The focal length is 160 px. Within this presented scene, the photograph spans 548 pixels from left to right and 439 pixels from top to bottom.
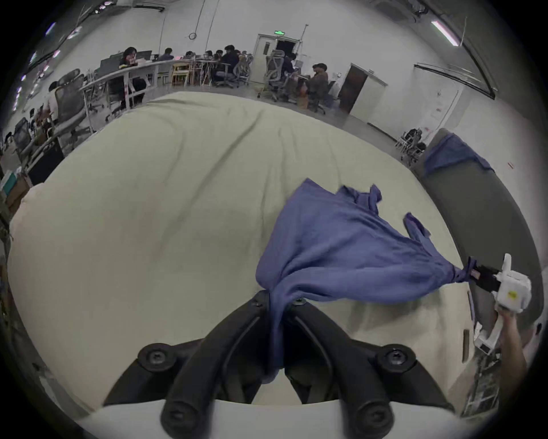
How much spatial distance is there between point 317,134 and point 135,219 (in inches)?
30.69

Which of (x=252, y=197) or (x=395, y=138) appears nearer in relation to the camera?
(x=252, y=197)

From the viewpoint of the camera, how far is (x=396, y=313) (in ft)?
0.816

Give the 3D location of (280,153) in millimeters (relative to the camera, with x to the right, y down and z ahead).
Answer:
(21, -206, 476)

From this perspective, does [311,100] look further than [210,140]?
Yes

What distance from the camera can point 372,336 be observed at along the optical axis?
213 mm

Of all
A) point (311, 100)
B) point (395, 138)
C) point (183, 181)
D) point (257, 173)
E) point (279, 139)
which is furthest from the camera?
point (395, 138)

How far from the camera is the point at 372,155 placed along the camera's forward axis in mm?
813

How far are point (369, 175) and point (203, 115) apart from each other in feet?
2.399

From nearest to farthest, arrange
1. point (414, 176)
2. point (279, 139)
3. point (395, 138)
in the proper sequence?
point (279, 139), point (414, 176), point (395, 138)

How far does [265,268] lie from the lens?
238 mm

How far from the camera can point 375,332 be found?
0.717 ft

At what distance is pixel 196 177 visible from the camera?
32.7cm

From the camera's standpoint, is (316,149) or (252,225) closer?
(252,225)

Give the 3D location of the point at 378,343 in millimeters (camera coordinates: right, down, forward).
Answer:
(197, 233, 205)

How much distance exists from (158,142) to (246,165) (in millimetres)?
300

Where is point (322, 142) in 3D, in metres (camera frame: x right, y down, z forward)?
(0.212, -0.338, 0.642)

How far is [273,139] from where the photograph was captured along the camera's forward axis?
52.7 centimetres

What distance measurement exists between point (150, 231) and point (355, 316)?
387mm

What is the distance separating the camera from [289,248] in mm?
254

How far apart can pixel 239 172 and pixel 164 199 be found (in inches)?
7.09

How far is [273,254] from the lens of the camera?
0.249 metres

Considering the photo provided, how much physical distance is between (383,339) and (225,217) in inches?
15.44
